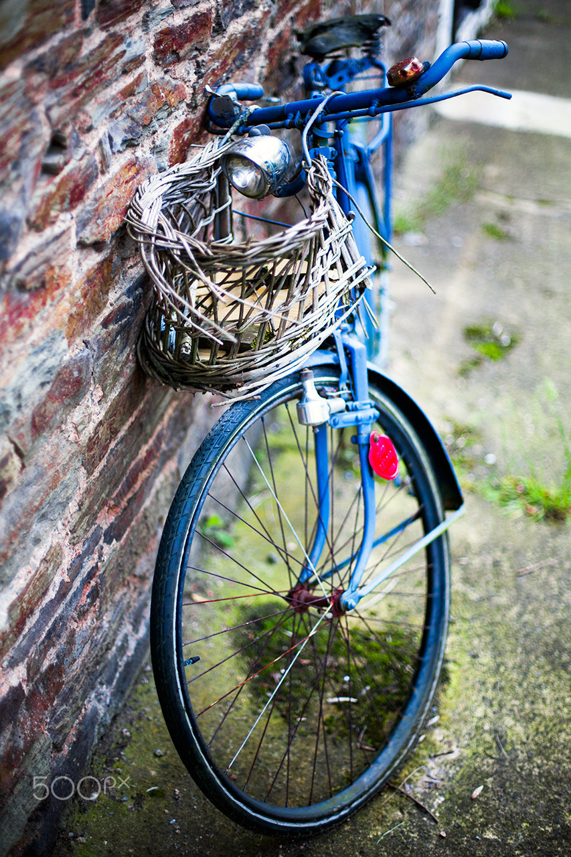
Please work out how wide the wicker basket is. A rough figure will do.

The physical width of the wicker basket comes out to 33 centimeters.

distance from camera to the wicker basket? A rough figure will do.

The image puts the wicker basket at a depth of 119 centimeters.

